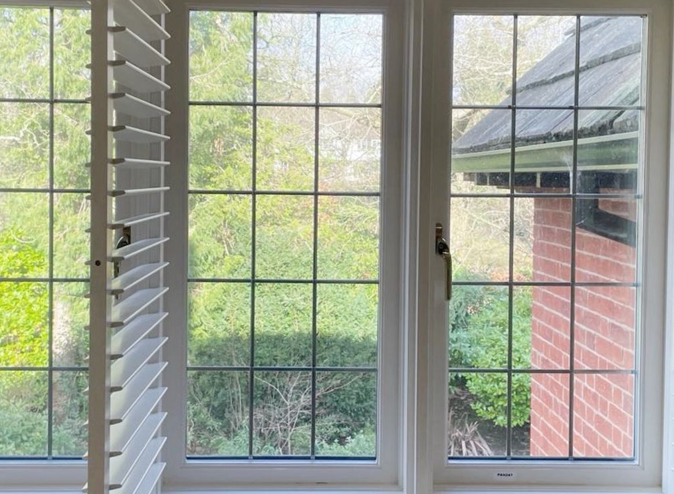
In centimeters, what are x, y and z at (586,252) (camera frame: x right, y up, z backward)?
(67, -1, -201)

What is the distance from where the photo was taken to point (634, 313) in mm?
2029

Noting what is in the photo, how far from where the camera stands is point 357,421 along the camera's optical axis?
1.99 metres

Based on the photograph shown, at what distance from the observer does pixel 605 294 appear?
2021 millimetres

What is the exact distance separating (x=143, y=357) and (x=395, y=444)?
0.78 m

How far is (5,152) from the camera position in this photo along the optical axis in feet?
6.17

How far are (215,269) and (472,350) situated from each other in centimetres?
73

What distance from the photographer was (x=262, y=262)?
1.94 meters

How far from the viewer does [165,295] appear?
1919mm

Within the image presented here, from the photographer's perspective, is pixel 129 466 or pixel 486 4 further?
pixel 486 4

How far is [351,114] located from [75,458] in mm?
1174

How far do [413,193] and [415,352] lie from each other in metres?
0.41

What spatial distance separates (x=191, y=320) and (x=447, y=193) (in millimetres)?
754

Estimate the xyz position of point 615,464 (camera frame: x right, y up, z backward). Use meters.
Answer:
(0.75, -0.59, -2.02)

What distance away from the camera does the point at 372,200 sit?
196 cm

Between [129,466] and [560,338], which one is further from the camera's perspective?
[560,338]

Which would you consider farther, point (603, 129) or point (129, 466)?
point (603, 129)

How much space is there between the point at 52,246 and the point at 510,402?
1.30 m

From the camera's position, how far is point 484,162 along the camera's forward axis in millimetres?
1969

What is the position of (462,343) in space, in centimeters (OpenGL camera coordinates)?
(34, -26, -200)

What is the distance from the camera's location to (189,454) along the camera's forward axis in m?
1.95
